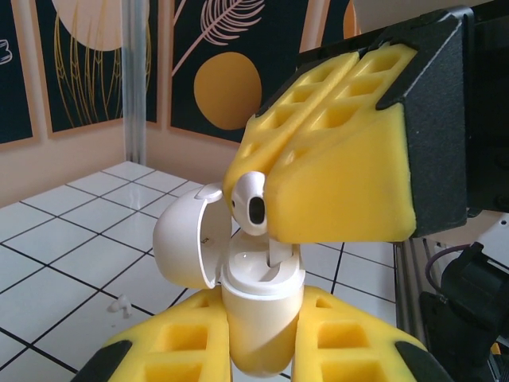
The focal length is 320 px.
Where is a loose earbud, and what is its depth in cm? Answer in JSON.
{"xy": [121, 305], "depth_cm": 40.9}
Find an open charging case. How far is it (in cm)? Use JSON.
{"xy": [262, 282], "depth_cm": 7.1}
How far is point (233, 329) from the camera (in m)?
0.074
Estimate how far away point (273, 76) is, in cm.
69.9
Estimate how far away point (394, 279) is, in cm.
55.3
